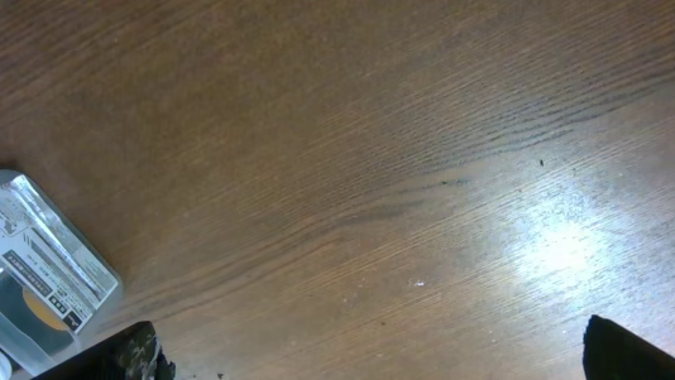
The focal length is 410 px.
(1) Which sits in front relative to the camera, the point at <367, 90> or the point at <243, 359>?
Options: the point at <367, 90> | the point at <243, 359>
Solution: the point at <367, 90>
(2) depth from camera for the point at <599, 54>
Options: 88 cm | 25 cm | 14 cm | 47 cm
Solution: 25 cm
(3) what's the real distance the point at <599, 54> to the point at <468, 264>
Options: 36 cm | 8 cm | 17 cm | 4 cm
Solution: 17 cm
(4) What is the depth value of the point at <625, 166>?
Options: 44 cm | 28 cm
Solution: 28 cm
(5) Give the depth of the point at <468, 264> relative to the camera.
Options: 30 cm | 14 cm
Solution: 30 cm
(6) Depth reading at the point at <97, 172>?
Options: 68 cm | 28 cm | 43 cm | 18 cm
Solution: 28 cm
